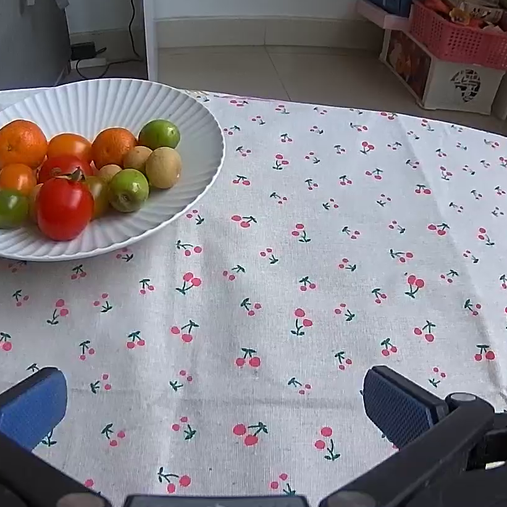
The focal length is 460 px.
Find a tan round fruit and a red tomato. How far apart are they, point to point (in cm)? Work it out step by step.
Tan round fruit: pixel (162, 168), depth ~ 29.4 cm
Red tomato: pixel (65, 205), depth ~ 25.9 cm
Offset across the image ~ 6.0 cm
Depth offset = 29.4 - 25.9 = 3.5 cm
Straight-line distance = sqrt(offset across the image**2 + depth offset**2) = sqrt(6.0**2 + 3.5**2) = 6.9 cm
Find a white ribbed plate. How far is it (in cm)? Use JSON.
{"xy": [83, 107], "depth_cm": 36.8}
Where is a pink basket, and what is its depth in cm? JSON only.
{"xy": [450, 41], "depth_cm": 89.6}
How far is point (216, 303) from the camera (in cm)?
28.2
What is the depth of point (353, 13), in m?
1.225
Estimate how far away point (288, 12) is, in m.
1.224
